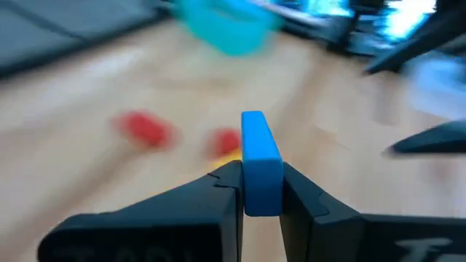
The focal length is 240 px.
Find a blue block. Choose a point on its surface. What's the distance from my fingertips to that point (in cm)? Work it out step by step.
Where the fingertips would meet: at (257, 174), depth ≈ 11.0 cm
Blue block: at (263, 163), depth ≈ 8.5 cm
Forward = object depth − fingertip depth = 8.5 − 11.0 = -2.5 cm
Right of the fingertips ≈ 0.0 cm
Down from the fingertips ≈ -0.8 cm
Total distance = √(forward² + right² + down²) = √((-2.5)² + 0.0² + (-0.8)²) = 2.6 cm
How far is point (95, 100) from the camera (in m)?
0.324
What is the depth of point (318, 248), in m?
0.056
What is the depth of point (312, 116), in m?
0.373
